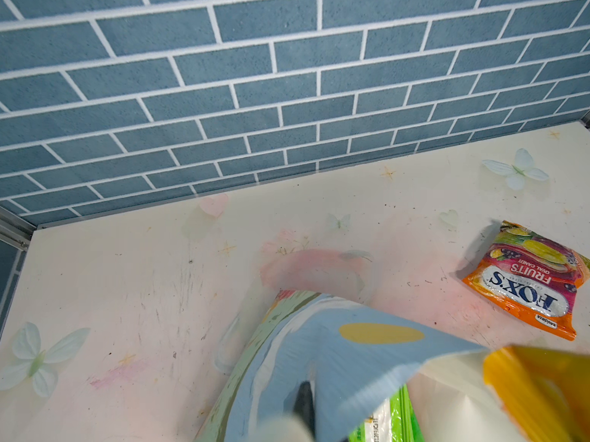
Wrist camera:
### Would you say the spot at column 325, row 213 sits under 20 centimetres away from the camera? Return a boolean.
false

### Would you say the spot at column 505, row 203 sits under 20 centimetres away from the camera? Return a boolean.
false

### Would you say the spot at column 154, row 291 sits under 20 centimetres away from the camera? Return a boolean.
false

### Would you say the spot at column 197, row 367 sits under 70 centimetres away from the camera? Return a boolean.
true

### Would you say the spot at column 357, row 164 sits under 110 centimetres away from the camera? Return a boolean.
true

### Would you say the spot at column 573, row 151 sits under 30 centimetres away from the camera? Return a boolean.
false

